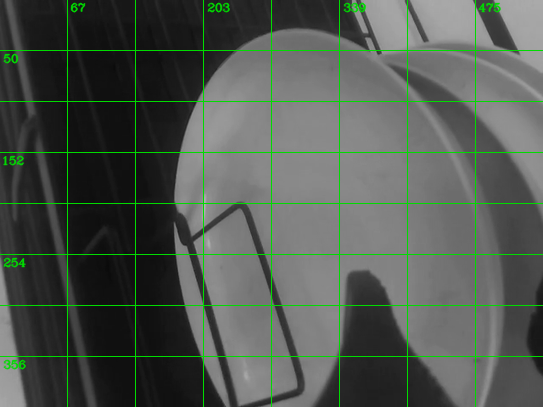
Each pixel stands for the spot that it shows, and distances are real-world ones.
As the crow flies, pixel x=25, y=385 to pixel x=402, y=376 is 240 millimetres.
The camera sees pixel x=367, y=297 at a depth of 99 millimetres.
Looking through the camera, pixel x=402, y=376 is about 72 millimetres away.
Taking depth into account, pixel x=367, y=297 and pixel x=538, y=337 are 46 millimetres apart.
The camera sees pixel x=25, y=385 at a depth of 257 millimetres.
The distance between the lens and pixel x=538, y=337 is 116 millimetres.
